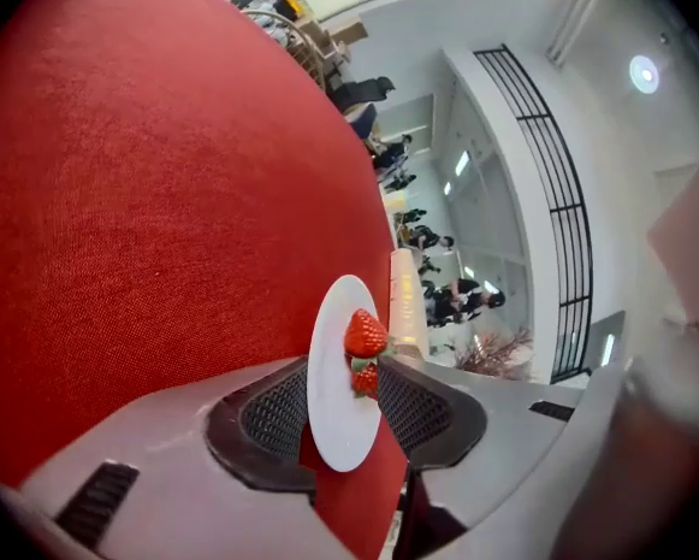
Checking: how far is point [300, 219] from my camera right now?
[1] 75 millimeters
[2] 123 millimeters
[3] 45 millimeters
=> 2
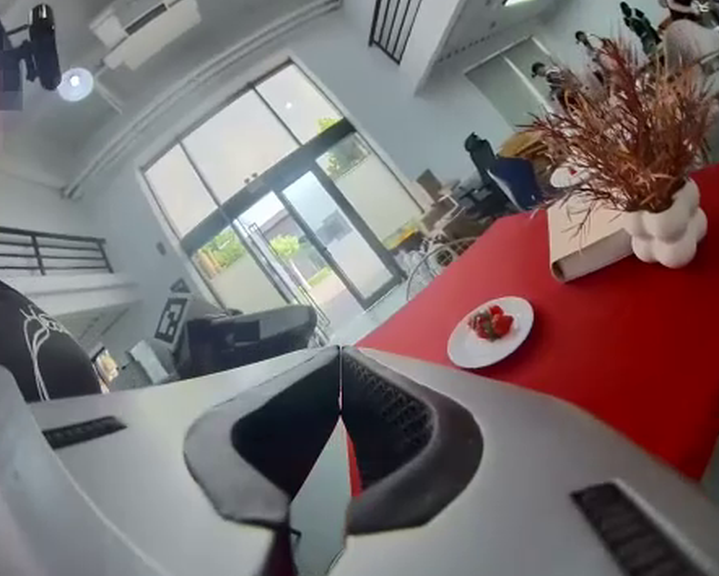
Checking: how far is point [449, 25] from my camera right now?
[1] 1753 millimeters
[2] 914 millimeters
[3] 476 millimeters
=> 1
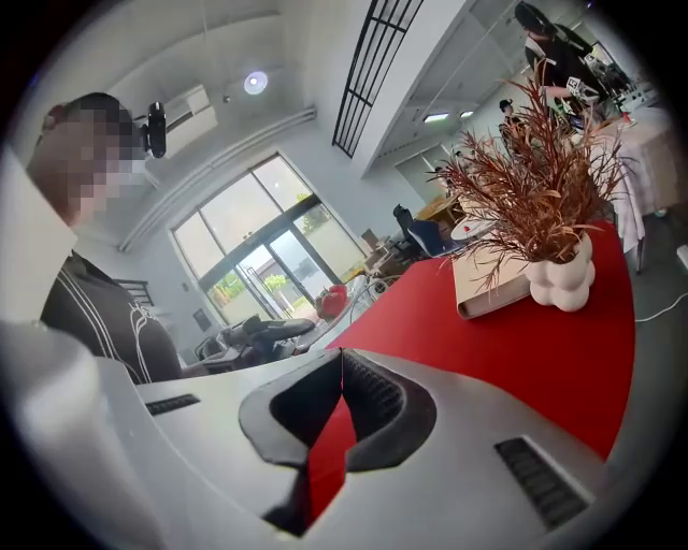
Checking: how far is point [231, 251] from my camera right now?
[1] 3118 millimeters
[2] 1442 millimeters
[3] 667 millimeters
=> 1
